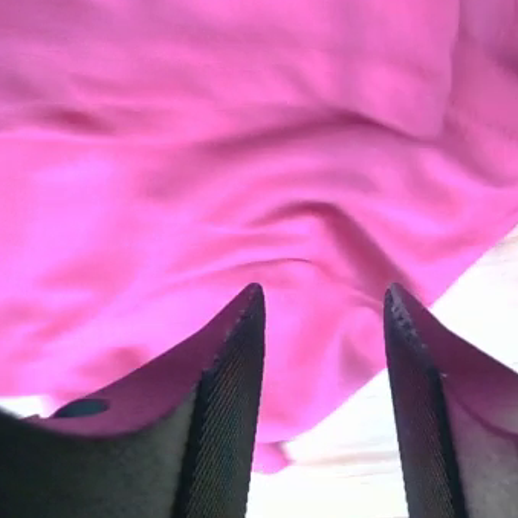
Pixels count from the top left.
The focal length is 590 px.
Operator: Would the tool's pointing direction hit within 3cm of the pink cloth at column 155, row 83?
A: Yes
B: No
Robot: B
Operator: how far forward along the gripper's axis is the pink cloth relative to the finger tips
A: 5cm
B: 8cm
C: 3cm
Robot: B
